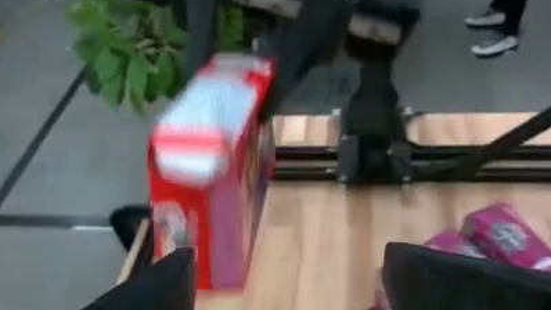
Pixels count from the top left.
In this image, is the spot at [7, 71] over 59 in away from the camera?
Yes.
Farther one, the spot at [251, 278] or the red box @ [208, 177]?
The spot at [251, 278].
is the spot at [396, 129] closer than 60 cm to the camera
No.
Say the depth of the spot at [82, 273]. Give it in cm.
174 cm.
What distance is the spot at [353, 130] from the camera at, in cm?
74 cm.
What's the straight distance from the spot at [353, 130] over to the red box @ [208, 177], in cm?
60 cm.
